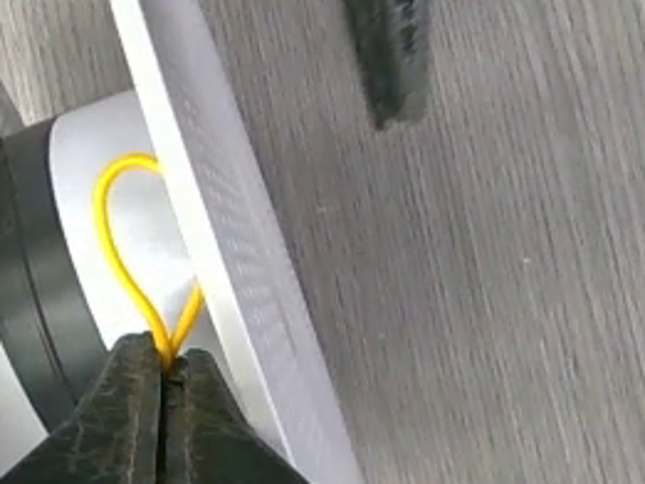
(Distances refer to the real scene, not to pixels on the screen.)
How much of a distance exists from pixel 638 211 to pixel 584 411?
0.205ft

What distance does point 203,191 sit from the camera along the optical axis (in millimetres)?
118

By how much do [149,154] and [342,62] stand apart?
0.460 ft

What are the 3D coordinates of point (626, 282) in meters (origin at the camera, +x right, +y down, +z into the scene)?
(0.090, 0.012, 0.307)

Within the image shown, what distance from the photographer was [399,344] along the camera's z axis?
1.006ft

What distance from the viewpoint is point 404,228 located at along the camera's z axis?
0.306 m

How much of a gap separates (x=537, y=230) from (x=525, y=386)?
48 mm

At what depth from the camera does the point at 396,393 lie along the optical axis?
0.307 m

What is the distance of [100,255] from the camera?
17.1 cm

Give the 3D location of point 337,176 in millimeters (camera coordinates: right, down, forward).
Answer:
(4, -20, 306)

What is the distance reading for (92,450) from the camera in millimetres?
96

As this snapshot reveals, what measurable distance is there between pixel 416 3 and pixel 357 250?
199 millimetres

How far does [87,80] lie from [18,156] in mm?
131

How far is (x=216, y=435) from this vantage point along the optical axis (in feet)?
0.336

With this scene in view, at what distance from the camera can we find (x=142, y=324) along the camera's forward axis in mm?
171

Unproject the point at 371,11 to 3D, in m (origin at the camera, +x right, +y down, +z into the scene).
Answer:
(0.005, -0.025, 0.108)

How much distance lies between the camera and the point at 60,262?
0.563ft

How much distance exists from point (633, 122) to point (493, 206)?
4.8 centimetres
